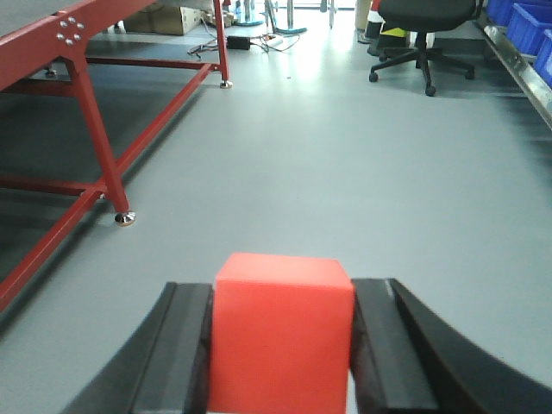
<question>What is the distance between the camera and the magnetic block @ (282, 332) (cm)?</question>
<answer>It's about 10.0 centimeters away.</answer>
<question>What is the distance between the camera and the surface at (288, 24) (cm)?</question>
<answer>It's about 365.0 centimeters away.</answer>
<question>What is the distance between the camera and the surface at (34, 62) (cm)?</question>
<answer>It's about 110.3 centimeters away.</answer>
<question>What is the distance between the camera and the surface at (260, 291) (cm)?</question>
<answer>It's about 9.9 centimeters away.</answer>
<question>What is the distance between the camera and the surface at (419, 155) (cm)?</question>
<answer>It's about 199.6 centimeters away.</answer>
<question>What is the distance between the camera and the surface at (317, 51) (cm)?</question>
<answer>It's about 320.5 centimeters away.</answer>
